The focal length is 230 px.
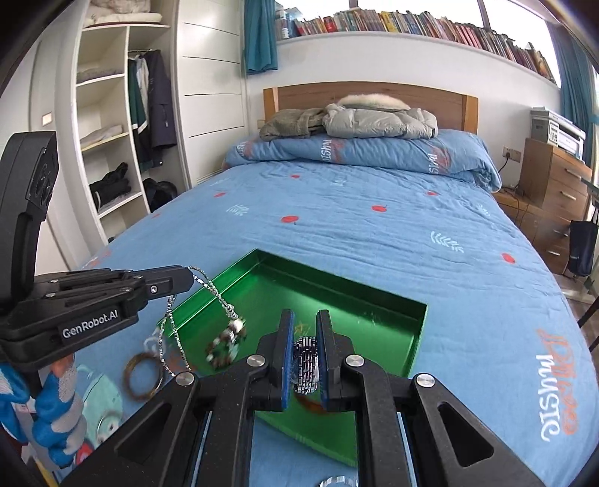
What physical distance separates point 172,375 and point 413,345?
0.305 metres

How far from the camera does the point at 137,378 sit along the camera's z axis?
21.9 cm

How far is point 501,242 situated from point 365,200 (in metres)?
0.431

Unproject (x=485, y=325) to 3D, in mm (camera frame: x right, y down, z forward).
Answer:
(274, 107, 261)

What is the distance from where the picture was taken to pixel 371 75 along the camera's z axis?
117.3cm

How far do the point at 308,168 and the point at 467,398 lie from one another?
1.063 meters

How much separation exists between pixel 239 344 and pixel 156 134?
4.480ft

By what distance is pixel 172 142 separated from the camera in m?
1.151

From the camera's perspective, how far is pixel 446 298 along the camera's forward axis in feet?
1.059

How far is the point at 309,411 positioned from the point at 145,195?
1.407 meters

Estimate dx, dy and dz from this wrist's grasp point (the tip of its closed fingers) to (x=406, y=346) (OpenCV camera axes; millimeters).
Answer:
(128, 79, 129)

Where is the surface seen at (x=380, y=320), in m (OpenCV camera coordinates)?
(0.104, 0.089, 0.297)

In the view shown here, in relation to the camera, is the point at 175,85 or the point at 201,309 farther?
the point at 175,85

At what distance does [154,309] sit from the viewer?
32.6 cm

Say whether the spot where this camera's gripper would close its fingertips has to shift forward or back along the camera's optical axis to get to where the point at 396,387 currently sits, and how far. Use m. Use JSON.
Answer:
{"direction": "back", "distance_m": 0.065}

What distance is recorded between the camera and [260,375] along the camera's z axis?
72mm

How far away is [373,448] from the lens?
37 mm

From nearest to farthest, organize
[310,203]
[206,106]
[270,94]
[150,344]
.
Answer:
1. [150,344]
2. [310,203]
3. [206,106]
4. [270,94]

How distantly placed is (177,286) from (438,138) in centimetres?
128.7

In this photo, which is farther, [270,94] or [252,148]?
[270,94]

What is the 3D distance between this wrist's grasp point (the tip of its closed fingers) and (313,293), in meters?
0.221

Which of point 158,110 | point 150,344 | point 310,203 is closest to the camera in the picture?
point 150,344

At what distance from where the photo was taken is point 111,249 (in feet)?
1.775

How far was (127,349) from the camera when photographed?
0.254m

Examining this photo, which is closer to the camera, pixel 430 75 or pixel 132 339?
pixel 132 339

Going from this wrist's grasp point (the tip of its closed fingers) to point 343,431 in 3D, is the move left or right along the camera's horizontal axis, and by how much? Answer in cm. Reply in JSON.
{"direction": "right", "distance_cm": 3.7}

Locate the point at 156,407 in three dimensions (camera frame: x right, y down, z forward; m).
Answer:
(-0.043, 0.044, 0.046)
